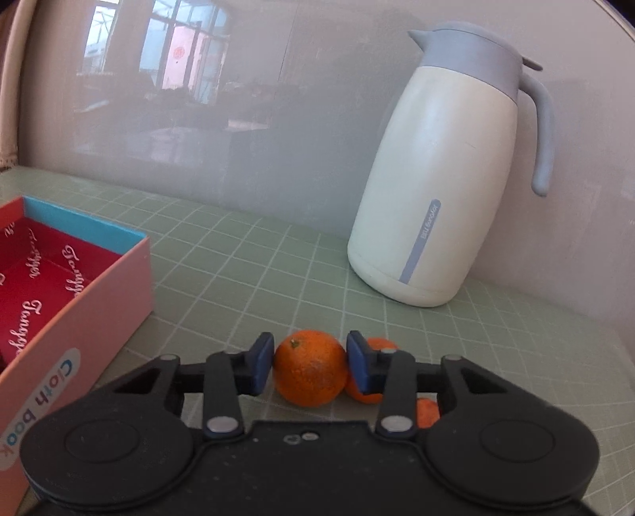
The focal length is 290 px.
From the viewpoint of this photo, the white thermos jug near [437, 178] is 20.5 centimetres away.
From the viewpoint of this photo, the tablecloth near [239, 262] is 25.8 centimetres away.
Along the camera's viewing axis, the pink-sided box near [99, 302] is 11.8 centimetres out.
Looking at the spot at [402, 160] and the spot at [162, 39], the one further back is the spot at [162, 39].
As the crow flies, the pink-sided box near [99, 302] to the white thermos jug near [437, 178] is 23.5 centimetres.
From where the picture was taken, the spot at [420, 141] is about 20.5 centimetres away.
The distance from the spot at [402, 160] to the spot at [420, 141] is 2.2 centimetres.
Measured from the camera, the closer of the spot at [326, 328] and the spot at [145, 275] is the spot at [145, 275].
